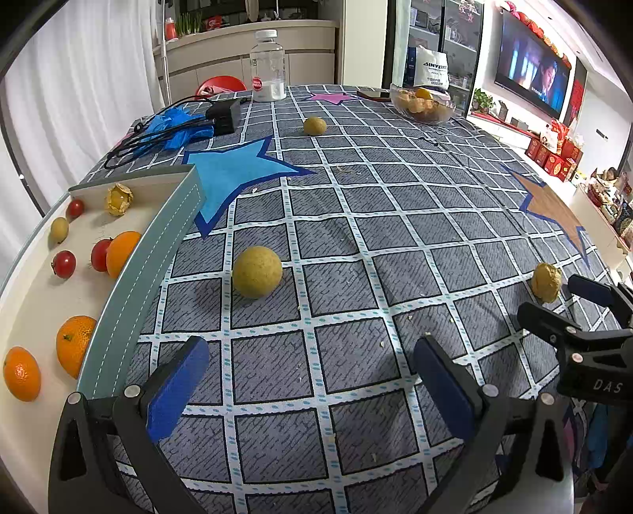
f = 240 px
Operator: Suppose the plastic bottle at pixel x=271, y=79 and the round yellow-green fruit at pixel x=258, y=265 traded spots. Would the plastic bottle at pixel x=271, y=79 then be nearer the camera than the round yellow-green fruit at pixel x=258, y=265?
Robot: yes
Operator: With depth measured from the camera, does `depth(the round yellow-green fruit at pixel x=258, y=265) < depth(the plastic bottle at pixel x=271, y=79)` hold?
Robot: yes
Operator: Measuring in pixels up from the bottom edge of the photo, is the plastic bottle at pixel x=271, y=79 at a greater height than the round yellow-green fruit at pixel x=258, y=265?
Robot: yes
